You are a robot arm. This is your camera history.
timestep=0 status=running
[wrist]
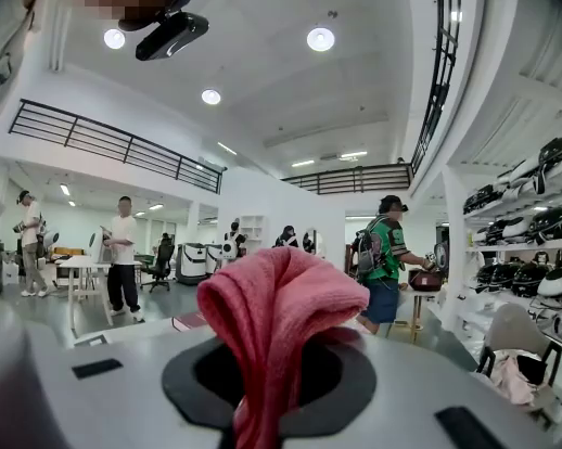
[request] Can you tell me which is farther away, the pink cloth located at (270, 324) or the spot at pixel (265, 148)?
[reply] The spot at pixel (265, 148)
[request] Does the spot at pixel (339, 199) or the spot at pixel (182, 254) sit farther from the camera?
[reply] The spot at pixel (339, 199)
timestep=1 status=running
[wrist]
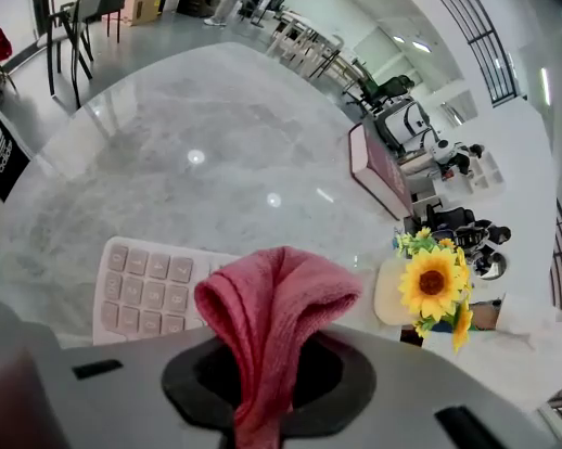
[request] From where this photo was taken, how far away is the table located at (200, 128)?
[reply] About 0.5 ft
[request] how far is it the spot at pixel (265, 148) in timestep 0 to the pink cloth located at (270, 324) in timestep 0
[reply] About 23.5 ft
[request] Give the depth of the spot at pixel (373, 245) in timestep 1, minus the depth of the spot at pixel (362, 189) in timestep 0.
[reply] -13.3 ft
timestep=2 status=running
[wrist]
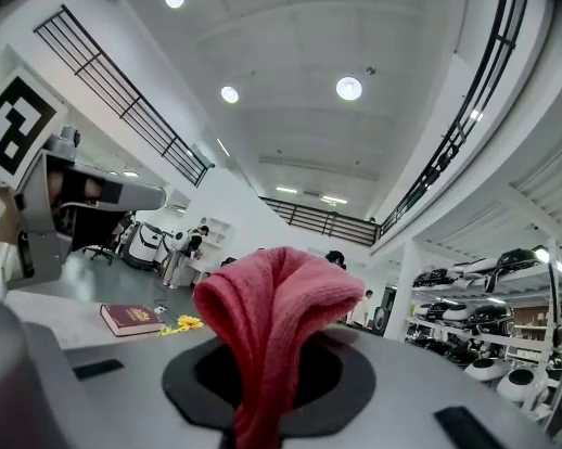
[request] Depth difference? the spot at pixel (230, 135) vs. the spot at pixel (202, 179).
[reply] About 2.9 ft
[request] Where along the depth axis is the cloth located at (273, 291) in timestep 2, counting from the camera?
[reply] About 0.3 ft
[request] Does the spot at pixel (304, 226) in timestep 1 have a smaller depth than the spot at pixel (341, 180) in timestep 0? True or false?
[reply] True
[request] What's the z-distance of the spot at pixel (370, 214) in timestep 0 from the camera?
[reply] About 14.1 ft
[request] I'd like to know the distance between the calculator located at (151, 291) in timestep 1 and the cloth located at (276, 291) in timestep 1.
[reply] About 0.3 ft
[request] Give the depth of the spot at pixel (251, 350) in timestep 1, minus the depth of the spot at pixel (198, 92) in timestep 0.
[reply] -11.1 ft
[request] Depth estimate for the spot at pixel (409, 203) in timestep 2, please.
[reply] About 9.6 ft
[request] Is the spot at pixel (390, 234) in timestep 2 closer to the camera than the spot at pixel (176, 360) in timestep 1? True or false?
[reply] False
